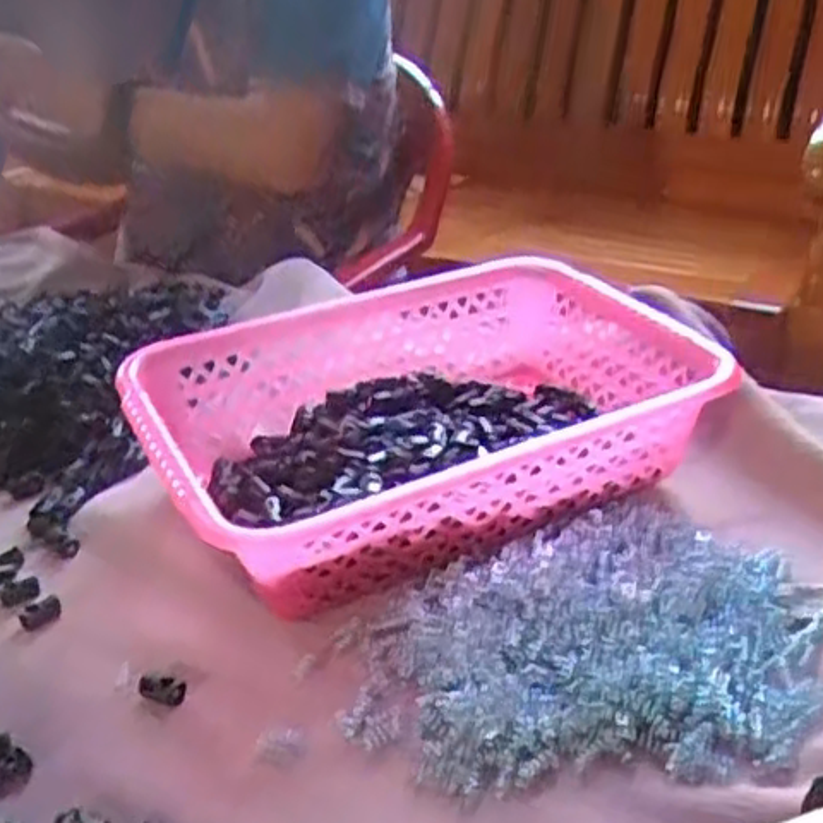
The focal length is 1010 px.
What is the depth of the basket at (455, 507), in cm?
58.9
